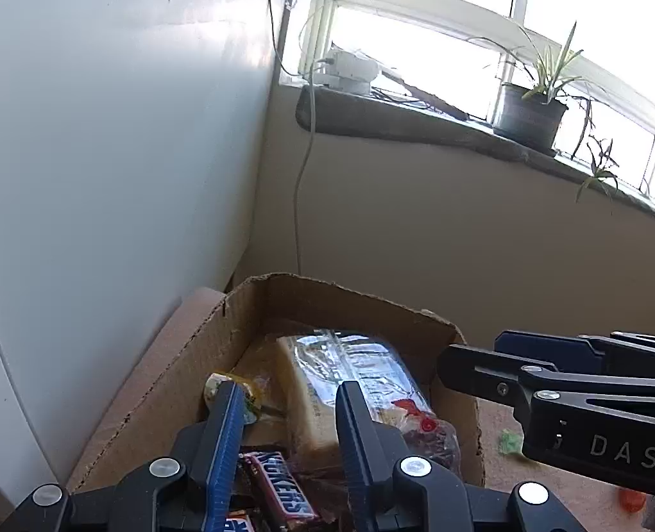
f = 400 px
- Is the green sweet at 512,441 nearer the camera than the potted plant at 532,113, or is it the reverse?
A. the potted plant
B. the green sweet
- B
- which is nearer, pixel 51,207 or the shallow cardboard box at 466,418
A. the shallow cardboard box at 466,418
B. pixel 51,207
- B
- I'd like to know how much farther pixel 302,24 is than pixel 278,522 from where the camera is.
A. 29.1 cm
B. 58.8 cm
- B
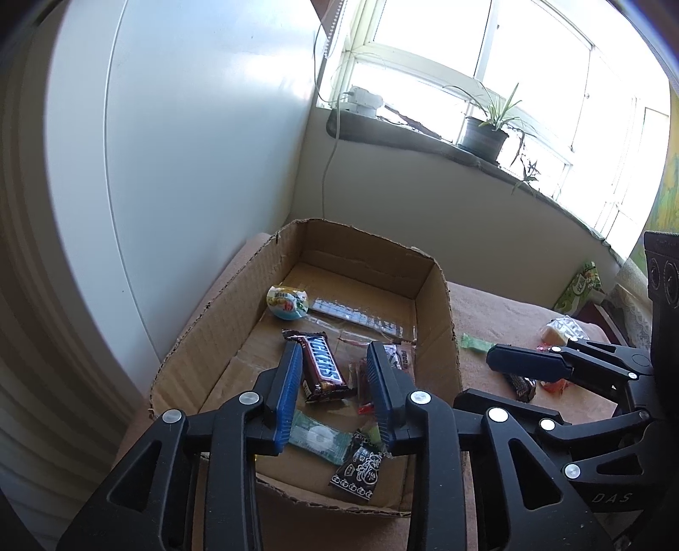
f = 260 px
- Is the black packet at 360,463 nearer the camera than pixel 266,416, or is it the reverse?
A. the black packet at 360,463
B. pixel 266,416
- B
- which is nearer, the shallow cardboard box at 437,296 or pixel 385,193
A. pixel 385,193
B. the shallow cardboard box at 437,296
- B
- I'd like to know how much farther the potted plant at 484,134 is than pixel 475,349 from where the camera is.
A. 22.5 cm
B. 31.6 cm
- B
